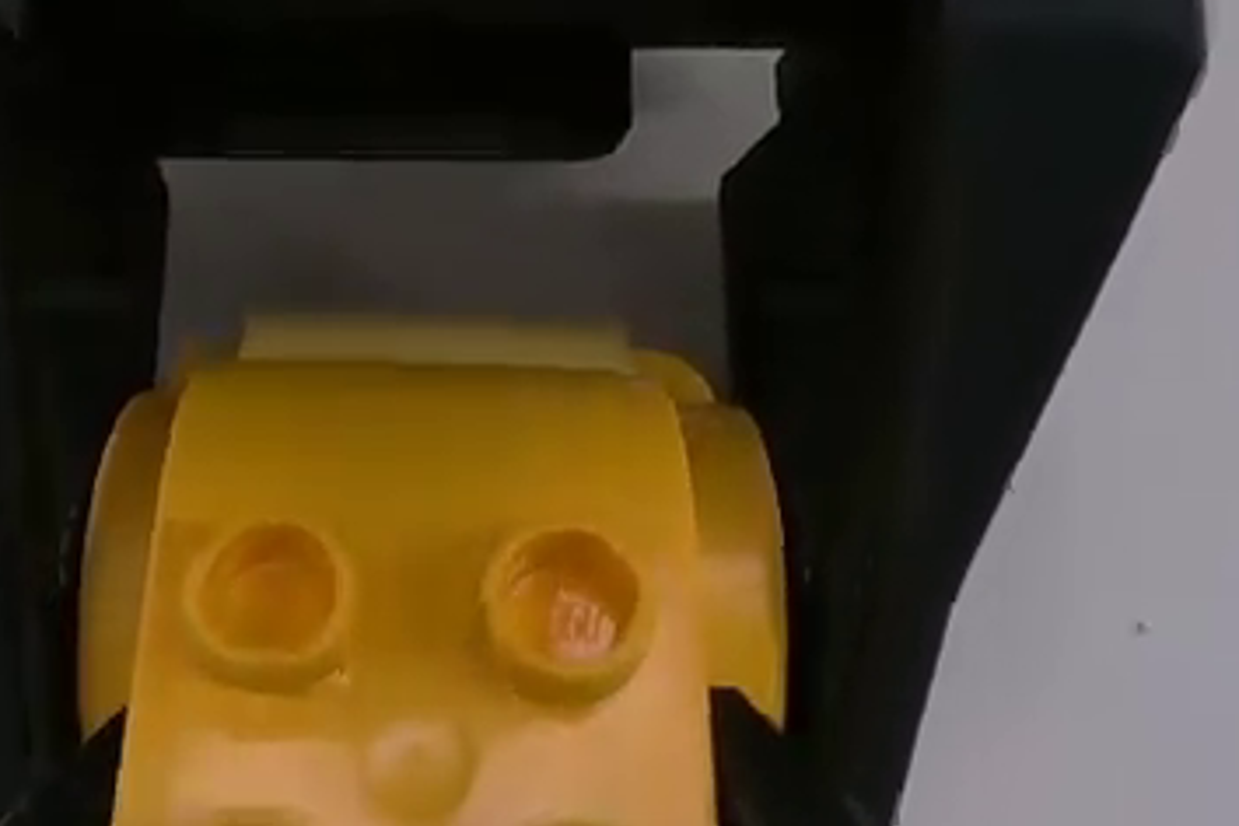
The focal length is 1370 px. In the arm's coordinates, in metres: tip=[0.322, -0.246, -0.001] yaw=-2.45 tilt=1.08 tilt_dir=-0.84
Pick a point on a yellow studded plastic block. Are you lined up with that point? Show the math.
Yellow studded plastic block: pixel (400, 582)
Where the gripper would land if lowered vertically: (432, 774)
Gap right in the picture ≈ -0.001 m
Gap up in the picture ≈ 0.007 m
Picture right, in the arm's axes = (cos(yaw), sin(yaw)) = (cos(-2.45), sin(-2.45)) = (-0.770, -0.638)
Picture up, in the arm's axes = (-sin(yaw), cos(yaw)) = (0.638, -0.770)
Move = gap right * picture right + gap up * picture up = -0.001 * (-0.770, -0.638) + 0.007 * (0.638, -0.770) = (0.005, -0.005) m
Goal = tip + move = (0.322, -0.246) + (0.005, -0.005) = (0.327, -0.251) m
Length of the move = sqrt(0.005^2 + (-0.005)^2) = 0.007 m
Lined up (within 0.02 m)? 0.007 < 0.02, so yes
